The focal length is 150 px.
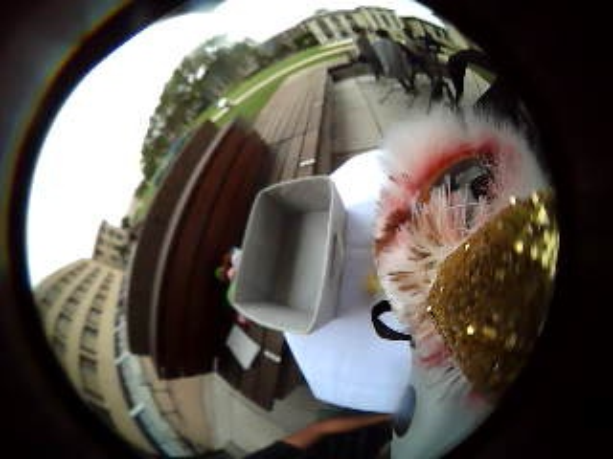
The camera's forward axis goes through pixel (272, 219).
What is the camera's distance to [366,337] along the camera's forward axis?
25.0 cm

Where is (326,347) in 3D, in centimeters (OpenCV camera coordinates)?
(14.2, 33.6, 29.6)

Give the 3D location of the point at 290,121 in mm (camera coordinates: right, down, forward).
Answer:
(240, -1318, 1750)

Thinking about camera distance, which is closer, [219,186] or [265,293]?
[265,293]

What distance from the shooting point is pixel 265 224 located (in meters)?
0.471

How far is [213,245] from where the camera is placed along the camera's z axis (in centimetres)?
108.2

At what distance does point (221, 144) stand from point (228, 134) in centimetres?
15.5

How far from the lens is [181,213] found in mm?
972

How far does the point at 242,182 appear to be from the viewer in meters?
1.339

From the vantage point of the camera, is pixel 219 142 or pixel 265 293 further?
pixel 219 142

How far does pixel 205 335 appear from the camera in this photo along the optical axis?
872mm

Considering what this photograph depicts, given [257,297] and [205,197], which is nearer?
[257,297]

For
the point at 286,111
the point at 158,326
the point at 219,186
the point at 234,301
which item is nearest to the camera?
the point at 234,301

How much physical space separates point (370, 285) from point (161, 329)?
120.8 centimetres

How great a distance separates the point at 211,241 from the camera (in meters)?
1.079

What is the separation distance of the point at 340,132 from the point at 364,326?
1.975 m

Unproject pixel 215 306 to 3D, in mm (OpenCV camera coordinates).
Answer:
(-430, 666, 979)

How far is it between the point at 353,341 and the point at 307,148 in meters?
1.372

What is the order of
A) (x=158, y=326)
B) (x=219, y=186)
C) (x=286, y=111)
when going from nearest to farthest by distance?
(x=158, y=326) → (x=219, y=186) → (x=286, y=111)

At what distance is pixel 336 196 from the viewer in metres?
0.322

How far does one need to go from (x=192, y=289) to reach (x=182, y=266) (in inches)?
7.04

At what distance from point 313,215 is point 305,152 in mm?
969

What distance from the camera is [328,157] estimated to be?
4.463ft
